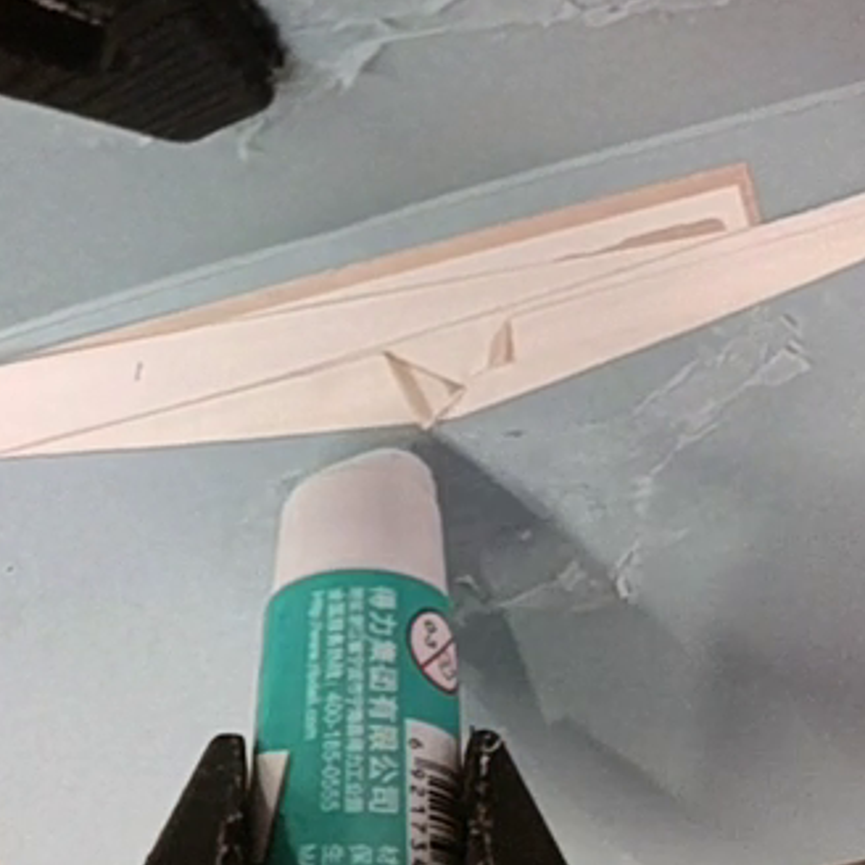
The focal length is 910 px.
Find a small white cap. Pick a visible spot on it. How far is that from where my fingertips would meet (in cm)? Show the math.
Where the fingertips would meet: pixel (353, 771), depth ≈ 9.4 cm
Small white cap: pixel (365, 515), depth ≈ 10.7 cm
Forward = object depth - fingertip depth = 10.7 - 9.4 = 1.3 cm
Right of the fingertips ≈ 0.1 cm
Down from the fingertips ≈ -2.8 cm
Distance = √(forward² + right² + down²) = √(1.3² + 0.1² + (-2.8)²) = 3.1 cm
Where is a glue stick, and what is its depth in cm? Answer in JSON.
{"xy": [359, 713], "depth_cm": 8.4}
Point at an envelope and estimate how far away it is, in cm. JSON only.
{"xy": [824, 576], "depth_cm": 10.7}
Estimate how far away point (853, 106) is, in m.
0.102
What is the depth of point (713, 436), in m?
0.109
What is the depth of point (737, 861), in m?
0.111
